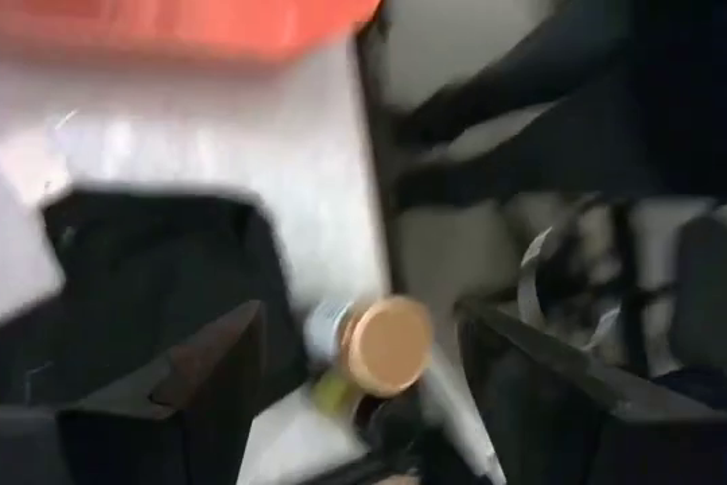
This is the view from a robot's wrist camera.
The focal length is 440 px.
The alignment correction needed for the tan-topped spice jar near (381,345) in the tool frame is 0.024 m to the right and 0.100 m down.
